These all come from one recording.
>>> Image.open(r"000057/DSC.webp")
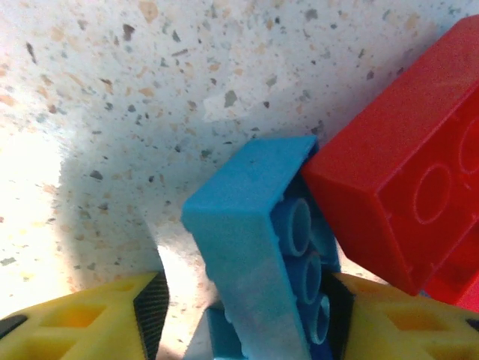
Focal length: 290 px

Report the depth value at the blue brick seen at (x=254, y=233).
5.5 cm
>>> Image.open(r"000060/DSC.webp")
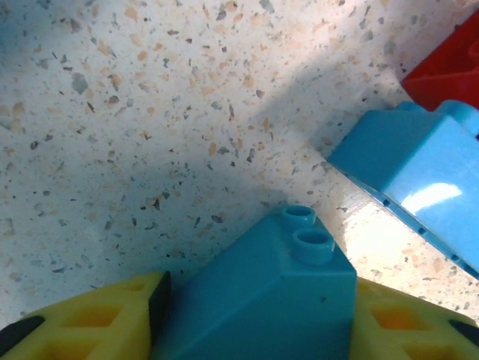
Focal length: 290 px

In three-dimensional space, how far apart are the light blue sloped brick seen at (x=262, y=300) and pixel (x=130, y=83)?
6.5 cm
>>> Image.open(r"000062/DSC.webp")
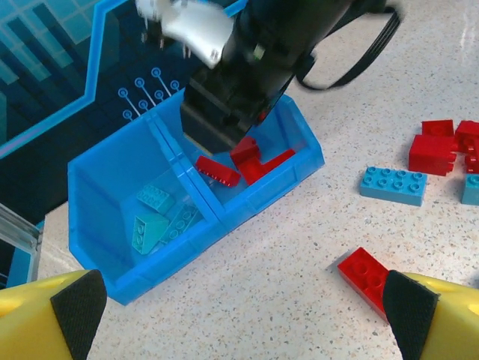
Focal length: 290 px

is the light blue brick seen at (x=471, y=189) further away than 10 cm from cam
yes
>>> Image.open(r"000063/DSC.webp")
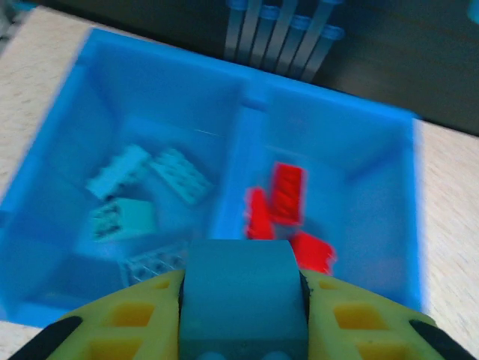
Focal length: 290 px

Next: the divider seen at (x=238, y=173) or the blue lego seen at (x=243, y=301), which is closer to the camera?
the blue lego
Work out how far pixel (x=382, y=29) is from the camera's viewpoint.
31.6 cm
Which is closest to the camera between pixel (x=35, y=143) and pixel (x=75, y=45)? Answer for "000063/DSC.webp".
pixel (x=35, y=143)
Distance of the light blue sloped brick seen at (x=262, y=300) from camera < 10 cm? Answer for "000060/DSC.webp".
yes
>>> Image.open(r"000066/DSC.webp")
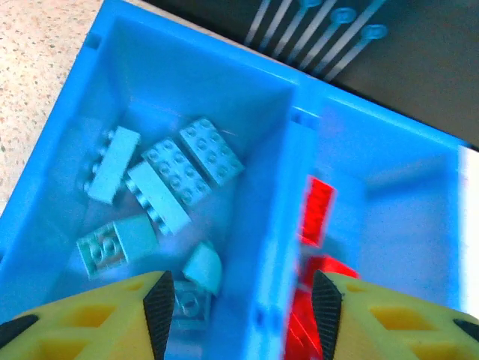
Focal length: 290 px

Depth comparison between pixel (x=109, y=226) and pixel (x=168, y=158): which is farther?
pixel (x=168, y=158)
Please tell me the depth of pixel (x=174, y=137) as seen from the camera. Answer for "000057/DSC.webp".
7.6 cm
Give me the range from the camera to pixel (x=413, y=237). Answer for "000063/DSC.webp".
22.7 cm
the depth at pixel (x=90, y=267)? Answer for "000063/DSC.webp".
28.2 cm
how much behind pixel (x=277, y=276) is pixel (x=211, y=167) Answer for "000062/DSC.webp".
12.5 cm
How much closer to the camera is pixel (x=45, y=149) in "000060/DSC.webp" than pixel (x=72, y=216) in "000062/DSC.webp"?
27.6 cm
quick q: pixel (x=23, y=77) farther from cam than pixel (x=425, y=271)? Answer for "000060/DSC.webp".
no
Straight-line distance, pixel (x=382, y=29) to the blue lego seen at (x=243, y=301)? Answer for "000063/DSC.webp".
34.8 cm
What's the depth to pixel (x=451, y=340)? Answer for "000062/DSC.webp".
6.5 cm
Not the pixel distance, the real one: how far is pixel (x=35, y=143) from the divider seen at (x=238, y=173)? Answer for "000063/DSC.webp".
14.9 cm
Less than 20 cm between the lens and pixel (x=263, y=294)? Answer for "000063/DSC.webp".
yes
